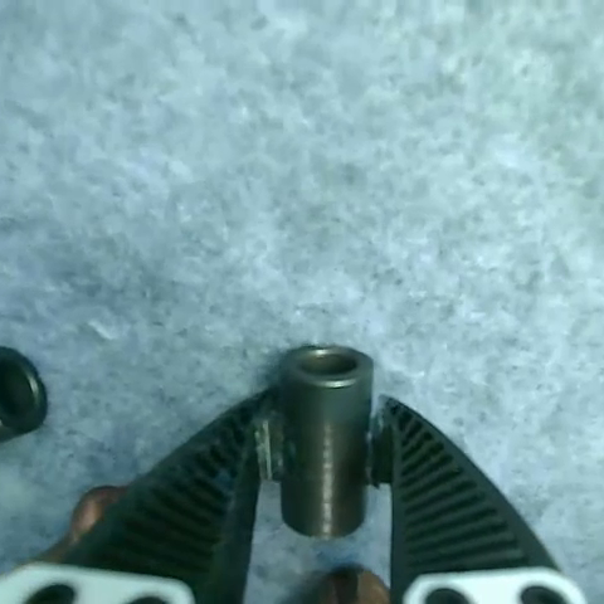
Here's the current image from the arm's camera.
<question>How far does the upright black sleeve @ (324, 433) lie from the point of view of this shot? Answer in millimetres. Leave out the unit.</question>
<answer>104</answer>
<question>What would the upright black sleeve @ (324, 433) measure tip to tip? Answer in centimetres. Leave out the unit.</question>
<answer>4</answer>
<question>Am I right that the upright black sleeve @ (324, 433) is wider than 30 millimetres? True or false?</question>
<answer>false</answer>
